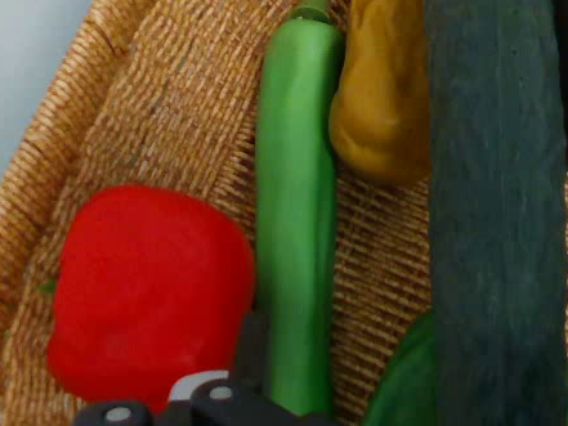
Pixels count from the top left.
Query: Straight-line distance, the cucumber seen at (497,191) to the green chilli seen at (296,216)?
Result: 3.5 inches.
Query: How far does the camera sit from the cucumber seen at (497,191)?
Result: 8.3 inches.
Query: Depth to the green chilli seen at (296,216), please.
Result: 11.1 inches.
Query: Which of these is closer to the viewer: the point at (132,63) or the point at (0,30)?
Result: The point at (132,63).
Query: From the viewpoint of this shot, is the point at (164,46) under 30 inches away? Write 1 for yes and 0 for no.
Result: 1
